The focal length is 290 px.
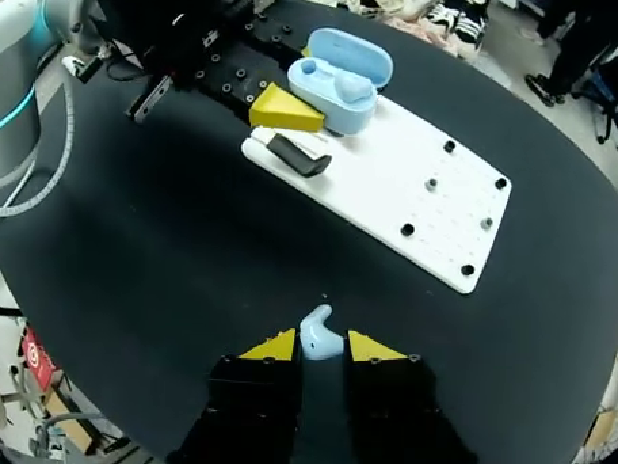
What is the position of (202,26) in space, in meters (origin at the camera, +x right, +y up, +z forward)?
(-0.066, 0.123, 0.131)

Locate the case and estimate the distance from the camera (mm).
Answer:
(338, 82), 128 mm

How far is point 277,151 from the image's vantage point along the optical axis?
276 mm

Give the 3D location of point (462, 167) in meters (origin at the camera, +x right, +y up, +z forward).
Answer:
(0.182, 0.076, 0.298)

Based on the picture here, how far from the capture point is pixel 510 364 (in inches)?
9.92

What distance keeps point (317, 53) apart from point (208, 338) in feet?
0.878

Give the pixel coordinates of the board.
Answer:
(426, 189)

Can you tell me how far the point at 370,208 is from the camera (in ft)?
0.945

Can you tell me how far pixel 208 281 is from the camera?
0.280 meters

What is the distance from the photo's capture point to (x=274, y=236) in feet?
0.950

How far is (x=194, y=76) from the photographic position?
0.444 feet

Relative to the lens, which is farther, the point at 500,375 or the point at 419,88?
the point at 419,88

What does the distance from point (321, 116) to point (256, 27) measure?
7.7 cm

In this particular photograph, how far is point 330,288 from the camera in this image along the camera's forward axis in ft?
0.911

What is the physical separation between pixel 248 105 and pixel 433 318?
0.853ft

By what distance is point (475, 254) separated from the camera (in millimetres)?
275

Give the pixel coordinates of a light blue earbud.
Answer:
(319, 333)

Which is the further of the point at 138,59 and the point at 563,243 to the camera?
the point at 563,243

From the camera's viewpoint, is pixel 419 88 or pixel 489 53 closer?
pixel 419 88

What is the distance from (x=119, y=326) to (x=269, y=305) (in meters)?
0.185
